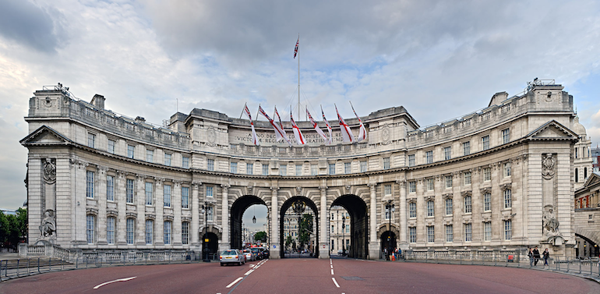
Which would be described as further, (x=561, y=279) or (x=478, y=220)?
(x=478, y=220)

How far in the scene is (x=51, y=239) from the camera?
44250 millimetres

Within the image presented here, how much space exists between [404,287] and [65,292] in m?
13.8

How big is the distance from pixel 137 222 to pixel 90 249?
26.1ft

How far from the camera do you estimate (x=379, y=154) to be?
64.2 metres

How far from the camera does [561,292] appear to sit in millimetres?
19844

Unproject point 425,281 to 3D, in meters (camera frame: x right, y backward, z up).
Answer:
(6.16, -24.28, -6.60)

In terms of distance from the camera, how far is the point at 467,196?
55375 mm

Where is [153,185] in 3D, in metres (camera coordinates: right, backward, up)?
(-17.30, -58.06, -4.50)

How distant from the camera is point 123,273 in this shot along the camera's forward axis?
3033 cm

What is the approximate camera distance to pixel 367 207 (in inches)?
2589

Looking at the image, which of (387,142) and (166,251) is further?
(387,142)

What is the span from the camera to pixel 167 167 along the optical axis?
5919 centimetres

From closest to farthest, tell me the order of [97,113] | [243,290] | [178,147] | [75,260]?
[243,290], [75,260], [97,113], [178,147]

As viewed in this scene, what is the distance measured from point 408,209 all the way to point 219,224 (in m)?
24.3

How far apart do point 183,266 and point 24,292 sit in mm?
23089

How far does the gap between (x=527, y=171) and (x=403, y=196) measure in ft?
57.6

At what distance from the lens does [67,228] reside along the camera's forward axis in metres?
45.4

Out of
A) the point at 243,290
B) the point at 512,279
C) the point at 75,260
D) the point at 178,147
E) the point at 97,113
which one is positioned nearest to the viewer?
the point at 243,290

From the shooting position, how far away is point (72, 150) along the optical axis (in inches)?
1844

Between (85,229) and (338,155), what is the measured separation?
33.5 m

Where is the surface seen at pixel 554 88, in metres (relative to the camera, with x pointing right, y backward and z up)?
(24.52, -47.50, 5.63)

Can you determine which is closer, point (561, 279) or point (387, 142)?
point (561, 279)
